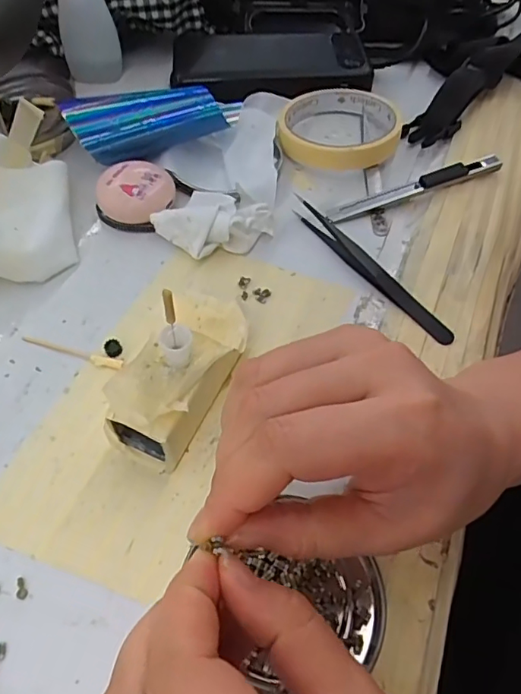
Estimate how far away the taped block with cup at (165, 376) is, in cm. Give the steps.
Edge pixels: (223, 301), (130, 458)
True size across the line of sight ≈ 8.4 cm
Size in the image = √((223 − 130)² + (458 − 301)²) = 182 px
Focal length ≈ 520 px
Depth = focal length × true size ÷ size in the image = 520 × 8.4 ÷ 182 = 24.0 cm
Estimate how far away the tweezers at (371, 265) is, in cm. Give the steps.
Edge pixels: (296, 195), (453, 341)
True size across the line of sight ≈ 12.8 cm
Size in the image = √((453 − 296)² + (341 − 195)²) = 214 px
Depth = focal length × true size ÷ size in the image = 520 × 12.8 ÷ 214 = 31.1 cm
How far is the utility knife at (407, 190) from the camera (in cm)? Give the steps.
Edge pixels: (328, 217), (499, 159)
True size across the line of sight ≈ 12.1 cm
Size in the image = √((499 − 328)² + (217 − 159)²) = 181 px
Depth = focal length × true size ÷ size in the image = 520 × 12.1 ÷ 181 = 34.8 cm
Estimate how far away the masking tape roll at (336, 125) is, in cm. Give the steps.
Edge pixels: (275, 131), (401, 131)
True size across the line of sight ≈ 9.2 cm
Size in the image = 401 − 275 = 126 px
Depth = focal length × true size ÷ size in the image = 520 × 9.2 ÷ 126 = 38.0 cm
